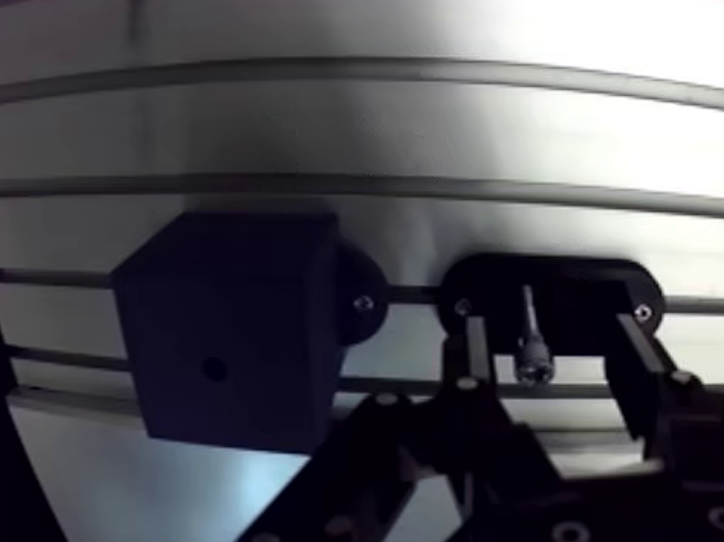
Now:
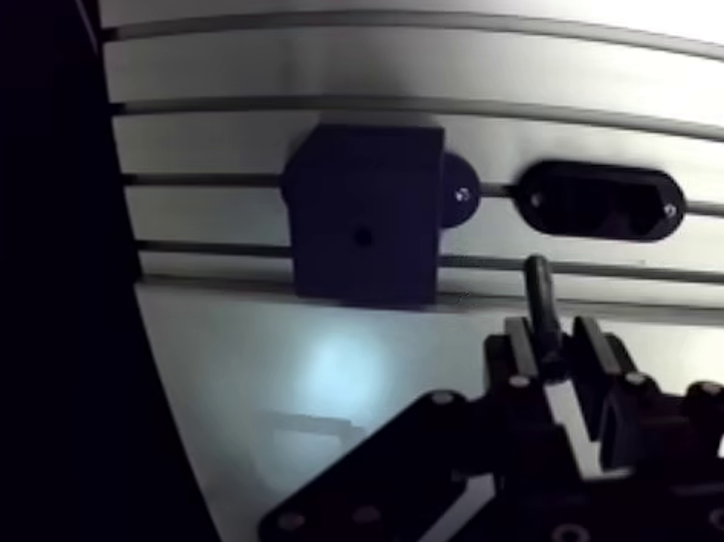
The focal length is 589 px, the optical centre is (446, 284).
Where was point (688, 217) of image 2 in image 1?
[667, 318]
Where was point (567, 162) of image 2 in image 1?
[504, 255]
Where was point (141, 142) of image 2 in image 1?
[2, 231]
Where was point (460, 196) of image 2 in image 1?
[360, 305]
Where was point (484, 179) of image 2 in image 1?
[394, 281]
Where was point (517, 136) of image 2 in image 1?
[435, 222]
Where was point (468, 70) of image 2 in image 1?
[369, 135]
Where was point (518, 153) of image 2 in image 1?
[438, 244]
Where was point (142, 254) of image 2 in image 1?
[15, 361]
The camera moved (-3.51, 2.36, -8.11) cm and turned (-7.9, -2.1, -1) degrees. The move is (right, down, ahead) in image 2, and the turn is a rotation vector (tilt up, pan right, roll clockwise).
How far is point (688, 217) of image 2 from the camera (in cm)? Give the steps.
Same point in image 1: (667, 318)
Lens distortion: too large to triangulate
Estimated depth: about 34.7 cm
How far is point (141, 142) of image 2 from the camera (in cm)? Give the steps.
Same point in image 1: (2, 231)
Lens distortion: too large to triangulate
Estimated depth: about 33.3 cm
